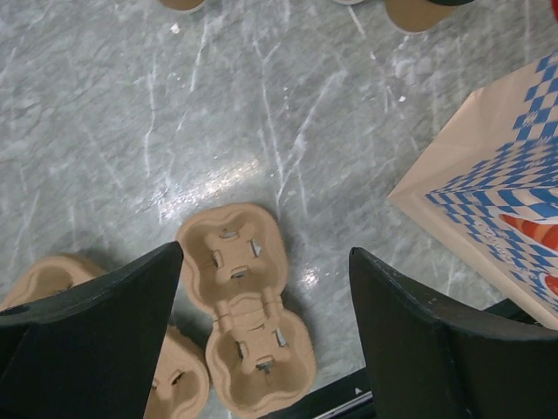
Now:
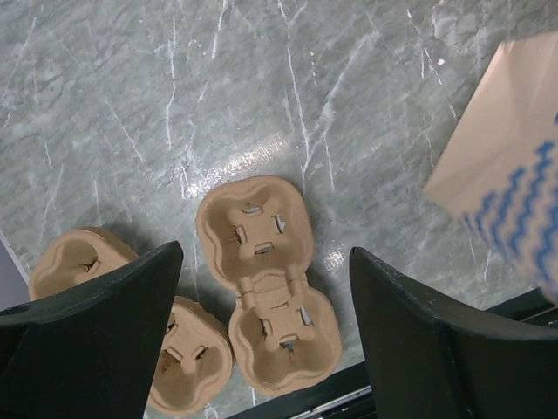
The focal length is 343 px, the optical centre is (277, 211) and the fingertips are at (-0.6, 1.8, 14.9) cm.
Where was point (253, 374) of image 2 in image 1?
[230, 396]
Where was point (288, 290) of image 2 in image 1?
[263, 312]
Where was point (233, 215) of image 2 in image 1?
[210, 240]
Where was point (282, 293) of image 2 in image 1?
[258, 316]
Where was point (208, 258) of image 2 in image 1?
[186, 283]
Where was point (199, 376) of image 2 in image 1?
[175, 402]
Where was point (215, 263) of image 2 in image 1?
[193, 287]
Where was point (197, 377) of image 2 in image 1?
[173, 403]
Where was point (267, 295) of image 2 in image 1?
[244, 318]
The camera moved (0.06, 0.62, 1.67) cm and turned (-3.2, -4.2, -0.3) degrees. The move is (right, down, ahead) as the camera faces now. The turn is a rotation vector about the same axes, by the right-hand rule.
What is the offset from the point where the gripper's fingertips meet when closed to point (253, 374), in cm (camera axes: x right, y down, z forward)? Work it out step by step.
Match in image 1: (230, 396)
Lens distortion: small
With the camera's turn undone = (230, 396) rotated by (3.2, 4.2, 0.3) degrees = (255, 371)
Disparity in y = 371 - 374 = -3 px, too small to triangulate
Depth ≈ 33.7 cm
Right of the camera = (x - centre x) * depth / focal length = (253 - 277) * 33.7 / 343 = -2.4 cm
Down from the camera = (y - centre y) * depth / focal length = (374 - 211) * 33.7 / 343 = 16.0 cm
From the fingertips = (right, down, depth) - fingertips = (-2.4, 16.0, 33.7) - (-0.6, 1.8, 14.9) = (-1.8, 14.2, 18.8) cm
Would the fingertips close on that exact spot? no
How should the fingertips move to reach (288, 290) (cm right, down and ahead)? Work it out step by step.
Match in image 1: (263, 312)
Lens distortion: small
With the camera's turn undone = (263, 312) rotated by (3.2, 4.2, 0.3) degrees = (288, 291)
Disparity in y = 291 - 290 = 1 px, too small to triangulate
Depth ≈ 32.8 cm
Right of the camera = (x - centre x) * depth / focal length = (288 - 277) * 32.8 / 343 = 1.1 cm
Down from the camera = (y - centre y) * depth / focal length = (290 - 211) * 32.8 / 343 = 7.6 cm
From the fingertips = (right, down, depth) - fingertips = (1.1, 7.6, 32.8) - (-0.6, 1.8, 14.9) = (1.7, 5.8, 17.9) cm
Would the fingertips close on that exact spot? no
